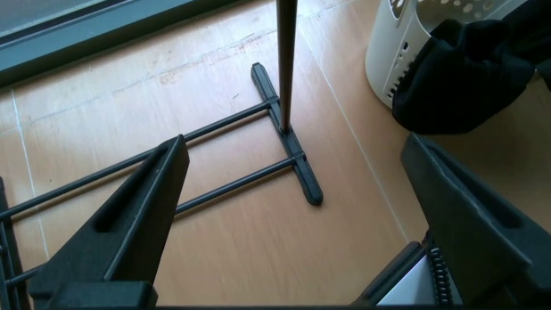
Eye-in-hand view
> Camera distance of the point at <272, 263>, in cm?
70.8 cm.
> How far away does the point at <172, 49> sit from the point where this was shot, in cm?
84.0 cm.
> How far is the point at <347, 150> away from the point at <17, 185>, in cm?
87.0 cm.
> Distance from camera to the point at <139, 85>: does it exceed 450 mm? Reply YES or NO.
YES.
